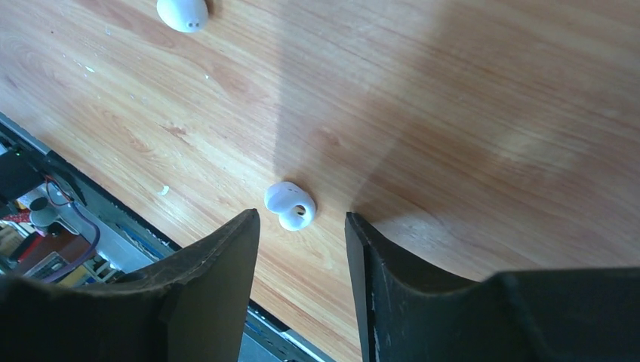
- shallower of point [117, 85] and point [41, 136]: point [117, 85]
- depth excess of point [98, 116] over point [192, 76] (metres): 0.099
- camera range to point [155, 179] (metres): 0.268
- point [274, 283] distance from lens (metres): 0.267
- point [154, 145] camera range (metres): 0.225
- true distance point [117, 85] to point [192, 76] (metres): 0.081
